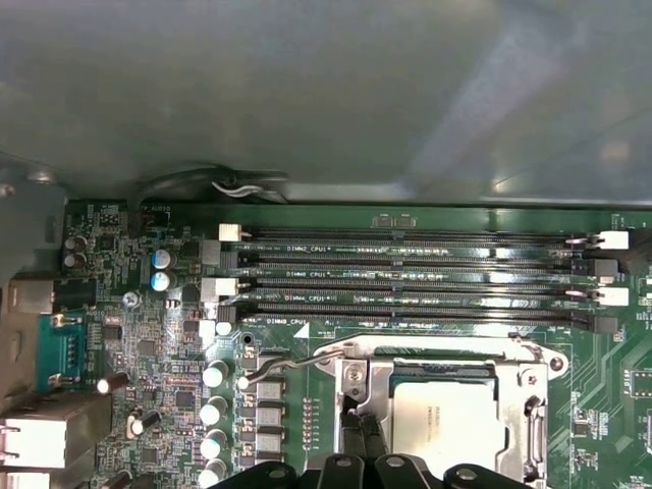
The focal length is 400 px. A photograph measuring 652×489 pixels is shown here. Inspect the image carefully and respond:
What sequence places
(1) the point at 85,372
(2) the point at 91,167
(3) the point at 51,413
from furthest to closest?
1. (1) the point at 85,372
2. (3) the point at 51,413
3. (2) the point at 91,167

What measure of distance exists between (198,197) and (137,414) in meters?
0.09

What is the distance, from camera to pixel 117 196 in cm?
16.4

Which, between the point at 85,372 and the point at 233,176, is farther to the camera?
the point at 85,372

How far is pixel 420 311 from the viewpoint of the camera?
164 millimetres

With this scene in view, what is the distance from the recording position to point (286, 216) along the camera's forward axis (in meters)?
0.17

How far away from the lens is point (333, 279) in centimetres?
16.6

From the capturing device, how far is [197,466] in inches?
6.57

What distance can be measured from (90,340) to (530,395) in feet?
0.60

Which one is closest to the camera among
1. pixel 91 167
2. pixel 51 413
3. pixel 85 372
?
pixel 91 167

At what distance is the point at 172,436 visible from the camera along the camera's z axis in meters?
0.17

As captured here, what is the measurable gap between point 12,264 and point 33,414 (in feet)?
0.20

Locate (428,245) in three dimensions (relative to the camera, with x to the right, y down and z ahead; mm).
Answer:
(42, -2, 164)

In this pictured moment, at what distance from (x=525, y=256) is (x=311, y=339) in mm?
93

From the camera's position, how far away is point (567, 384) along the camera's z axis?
6.38 inches

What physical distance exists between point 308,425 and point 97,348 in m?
0.10

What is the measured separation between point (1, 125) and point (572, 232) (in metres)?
0.19

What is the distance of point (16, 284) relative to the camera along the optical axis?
5.70 inches

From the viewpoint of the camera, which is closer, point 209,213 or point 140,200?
point 140,200

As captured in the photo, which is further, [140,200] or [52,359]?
[52,359]

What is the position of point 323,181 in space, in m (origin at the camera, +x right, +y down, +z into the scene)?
(-0.001, -0.023, 0.140)

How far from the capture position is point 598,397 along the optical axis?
162mm

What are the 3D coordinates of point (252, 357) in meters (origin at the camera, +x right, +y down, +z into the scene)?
(-0.031, 0.044, 0.166)
